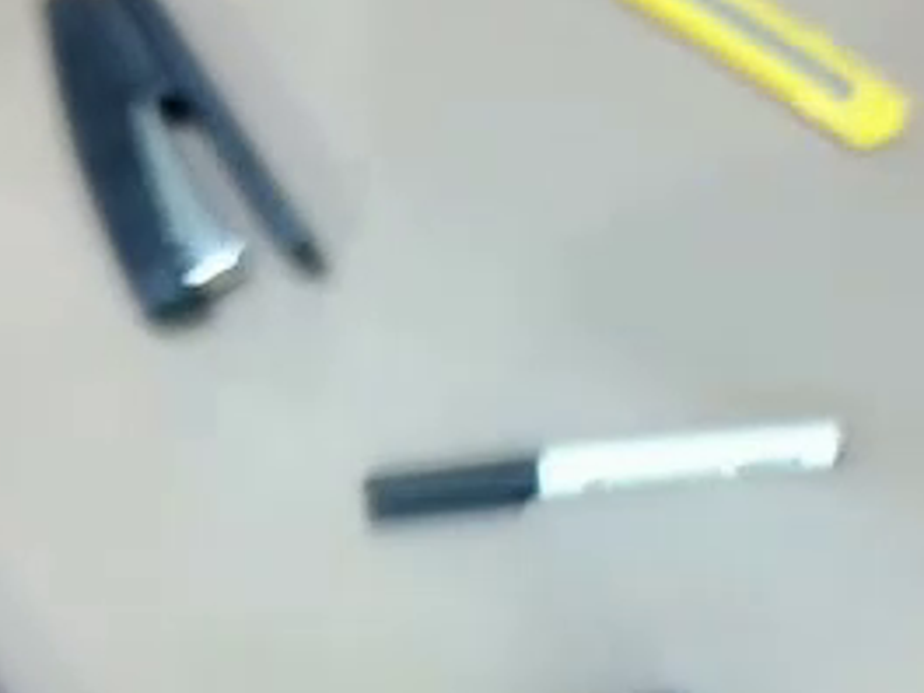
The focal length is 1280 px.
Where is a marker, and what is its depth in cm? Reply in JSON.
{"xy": [579, 467], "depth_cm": 35.8}
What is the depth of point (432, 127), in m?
0.374
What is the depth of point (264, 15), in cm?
37.8
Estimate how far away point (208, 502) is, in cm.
36.1
